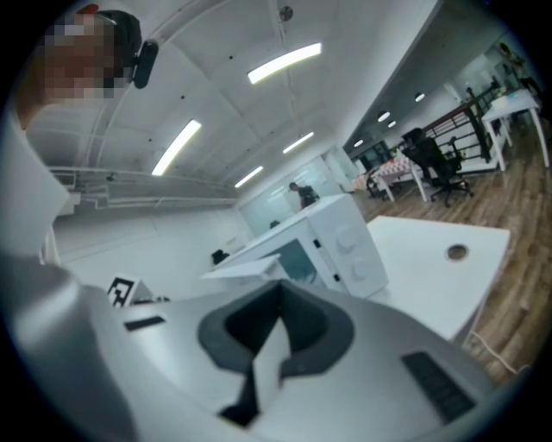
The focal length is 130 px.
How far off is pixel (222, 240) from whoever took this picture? around 4.23 metres
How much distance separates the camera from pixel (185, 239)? around 3.00 metres
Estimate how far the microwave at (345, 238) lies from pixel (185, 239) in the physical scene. around 3.87 metres
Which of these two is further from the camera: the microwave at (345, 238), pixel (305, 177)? pixel (305, 177)
